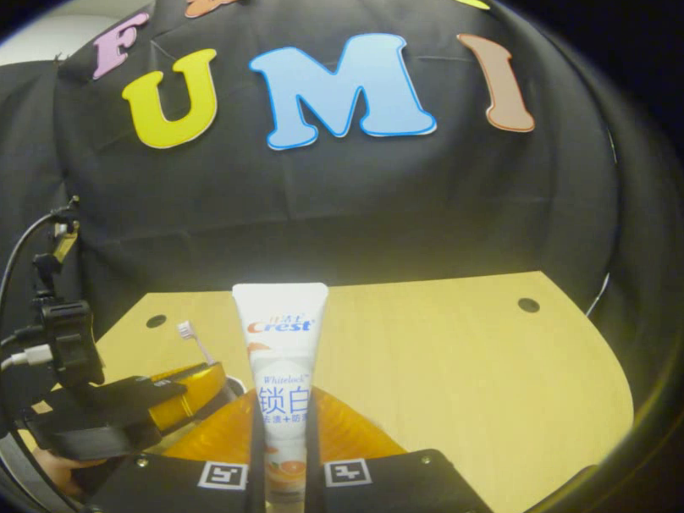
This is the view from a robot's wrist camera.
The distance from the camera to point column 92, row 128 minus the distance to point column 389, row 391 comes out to 0.174 meters.
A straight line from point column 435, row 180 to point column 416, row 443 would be 0.515 meters long.
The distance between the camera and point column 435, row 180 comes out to 0.528 meters.
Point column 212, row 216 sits 0.611 meters from the camera.
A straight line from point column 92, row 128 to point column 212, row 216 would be 0.601 meters long.
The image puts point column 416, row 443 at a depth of 0.237 meters.
